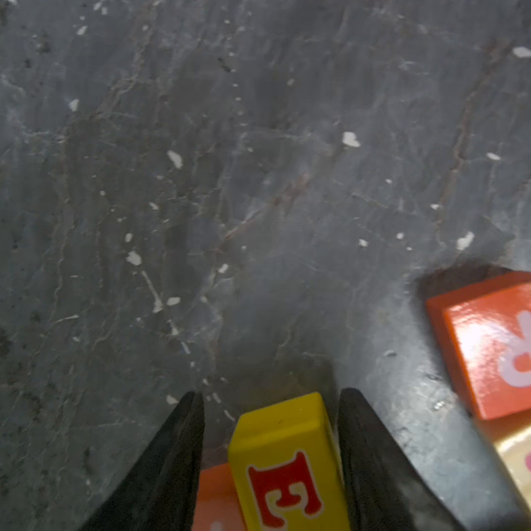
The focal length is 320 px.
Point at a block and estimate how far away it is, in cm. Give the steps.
Position in the image: (304, 505)
Edges: (236, 486), (337, 459)
Apparent size = √((337 − 236)² + (486 − 459)²) = 105 px
True size ≈ 2.7 cm
Depth = focal length × true size / apparent size = 320 × 2.7 / 105 = 8.2 cm
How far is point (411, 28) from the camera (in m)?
0.104
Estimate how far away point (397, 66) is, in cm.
10.4
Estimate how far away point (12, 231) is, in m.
0.119
